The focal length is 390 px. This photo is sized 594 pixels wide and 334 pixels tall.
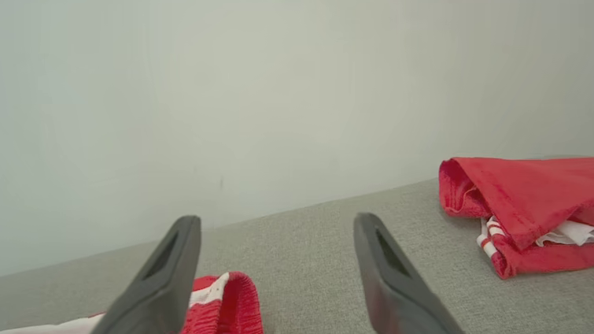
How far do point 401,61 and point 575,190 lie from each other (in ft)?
1.162

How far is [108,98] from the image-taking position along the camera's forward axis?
59.5 centimetres

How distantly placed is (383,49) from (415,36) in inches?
1.83

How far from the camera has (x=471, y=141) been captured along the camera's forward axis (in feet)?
2.023

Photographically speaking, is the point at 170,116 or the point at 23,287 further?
the point at 170,116

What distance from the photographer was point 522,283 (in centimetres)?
26.4

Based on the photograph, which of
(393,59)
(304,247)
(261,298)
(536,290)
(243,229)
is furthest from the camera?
(393,59)

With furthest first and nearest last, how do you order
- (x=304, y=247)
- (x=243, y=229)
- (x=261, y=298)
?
(x=243, y=229), (x=304, y=247), (x=261, y=298)

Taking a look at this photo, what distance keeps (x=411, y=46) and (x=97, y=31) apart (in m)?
0.451

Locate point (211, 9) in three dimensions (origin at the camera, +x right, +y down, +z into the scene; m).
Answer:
(-0.120, -0.218, 0.566)

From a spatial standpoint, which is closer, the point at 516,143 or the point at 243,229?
the point at 243,229

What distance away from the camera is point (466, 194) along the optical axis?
1.143ft

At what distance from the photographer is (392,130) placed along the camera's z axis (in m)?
0.612

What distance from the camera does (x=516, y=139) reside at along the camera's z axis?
61.6 centimetres

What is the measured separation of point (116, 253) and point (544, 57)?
2.145 feet

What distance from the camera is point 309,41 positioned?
57.8 cm

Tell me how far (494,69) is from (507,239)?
38.3cm

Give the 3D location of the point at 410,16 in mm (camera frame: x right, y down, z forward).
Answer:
(158, -209, 570)

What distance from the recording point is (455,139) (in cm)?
61.5

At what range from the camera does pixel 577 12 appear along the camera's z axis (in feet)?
1.867

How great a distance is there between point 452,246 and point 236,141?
0.387 m

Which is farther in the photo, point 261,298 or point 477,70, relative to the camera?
point 477,70

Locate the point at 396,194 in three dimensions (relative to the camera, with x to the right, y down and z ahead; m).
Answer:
(0.115, 0.031, 0.448)
